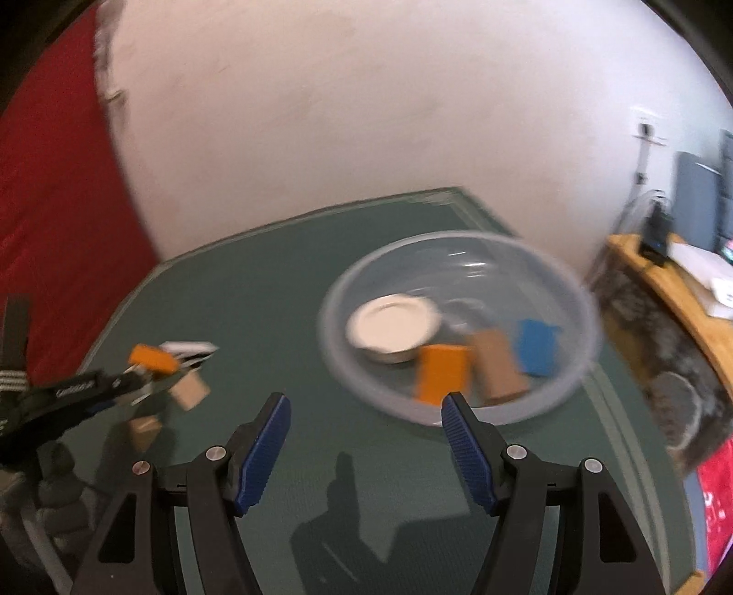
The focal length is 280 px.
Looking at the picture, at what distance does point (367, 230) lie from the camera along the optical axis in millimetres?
412

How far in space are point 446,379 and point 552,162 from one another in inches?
23.33

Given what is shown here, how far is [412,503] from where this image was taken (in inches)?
5.31

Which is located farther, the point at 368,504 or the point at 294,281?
the point at 294,281

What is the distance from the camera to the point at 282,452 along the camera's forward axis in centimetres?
17.3

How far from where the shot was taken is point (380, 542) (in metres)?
0.119

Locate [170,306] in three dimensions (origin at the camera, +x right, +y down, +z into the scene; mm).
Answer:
(-322, -24, 377)

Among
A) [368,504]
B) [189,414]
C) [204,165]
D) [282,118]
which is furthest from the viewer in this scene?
[204,165]

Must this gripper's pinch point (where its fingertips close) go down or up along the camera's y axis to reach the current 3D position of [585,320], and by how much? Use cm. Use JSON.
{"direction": "up", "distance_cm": 3.8}

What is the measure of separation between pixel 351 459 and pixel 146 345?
1.143 feet

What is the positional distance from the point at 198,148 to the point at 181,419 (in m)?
0.577

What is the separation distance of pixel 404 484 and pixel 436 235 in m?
0.242

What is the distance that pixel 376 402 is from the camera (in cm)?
15.7

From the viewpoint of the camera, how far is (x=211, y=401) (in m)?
0.219

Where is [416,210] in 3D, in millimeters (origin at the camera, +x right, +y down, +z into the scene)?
(79, -185, 442)

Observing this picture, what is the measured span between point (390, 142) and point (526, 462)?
559 millimetres

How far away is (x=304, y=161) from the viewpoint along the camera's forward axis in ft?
1.618

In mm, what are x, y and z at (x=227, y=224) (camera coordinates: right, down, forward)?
(-334, -230, 577)

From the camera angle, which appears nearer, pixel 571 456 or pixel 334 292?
pixel 571 456

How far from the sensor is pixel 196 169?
487 mm

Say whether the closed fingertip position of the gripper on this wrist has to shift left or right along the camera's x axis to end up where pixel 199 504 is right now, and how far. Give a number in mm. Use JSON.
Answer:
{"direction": "left", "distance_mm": 42}

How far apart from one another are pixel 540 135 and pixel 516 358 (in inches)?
21.56

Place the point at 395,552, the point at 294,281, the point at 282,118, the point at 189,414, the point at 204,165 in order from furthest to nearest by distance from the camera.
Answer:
1. the point at 204,165
2. the point at 282,118
3. the point at 294,281
4. the point at 189,414
5. the point at 395,552

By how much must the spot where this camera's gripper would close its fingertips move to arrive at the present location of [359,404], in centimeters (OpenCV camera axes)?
(-0.8, 2.2, 6.5)

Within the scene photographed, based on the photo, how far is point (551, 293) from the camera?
226mm

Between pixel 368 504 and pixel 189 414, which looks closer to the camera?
pixel 368 504

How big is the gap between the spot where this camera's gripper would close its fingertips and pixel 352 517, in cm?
7.6
